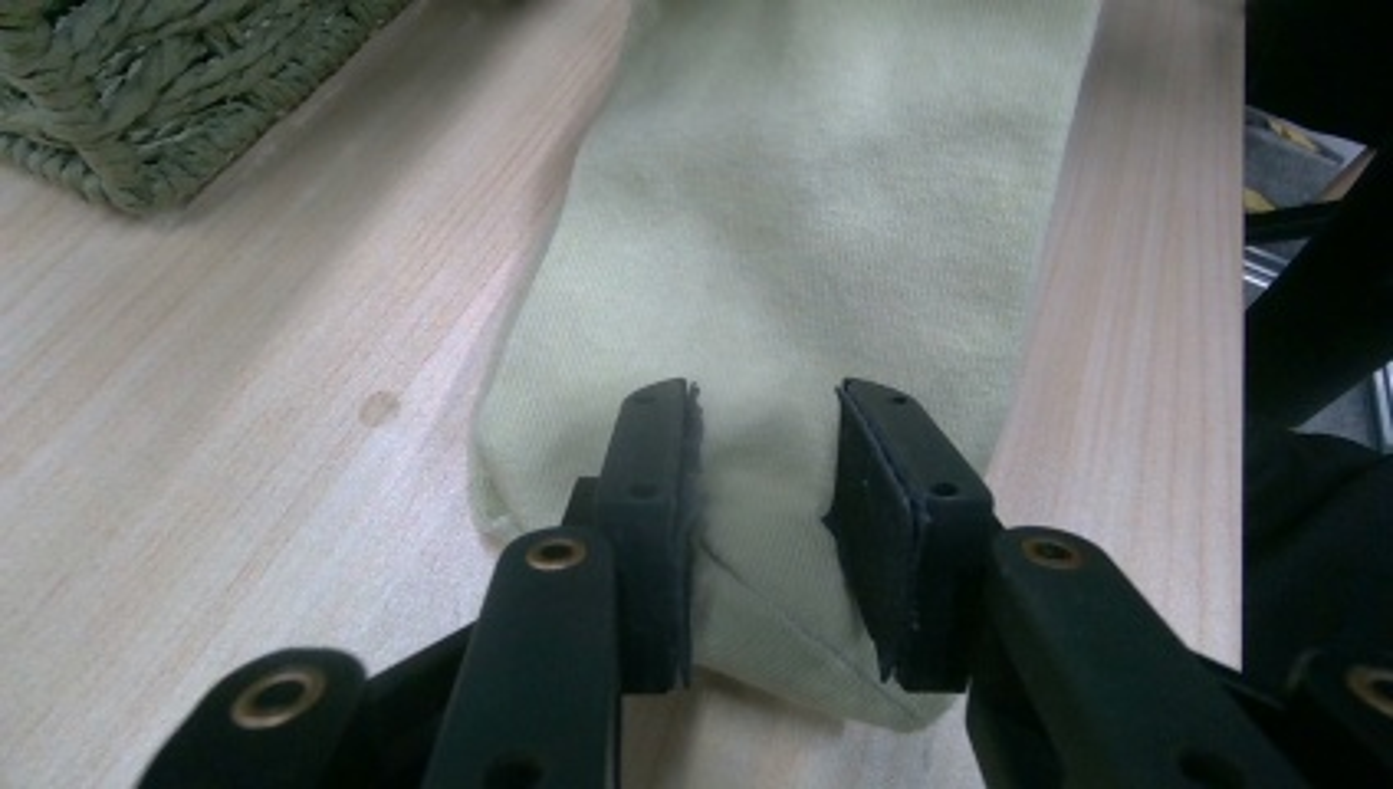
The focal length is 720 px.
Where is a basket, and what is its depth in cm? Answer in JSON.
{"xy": [146, 83], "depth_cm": 10.9}
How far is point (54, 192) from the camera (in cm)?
12.2
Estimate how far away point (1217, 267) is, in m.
0.167
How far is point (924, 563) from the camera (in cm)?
7.2
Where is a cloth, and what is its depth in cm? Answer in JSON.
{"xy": [799, 235], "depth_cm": 13.0}
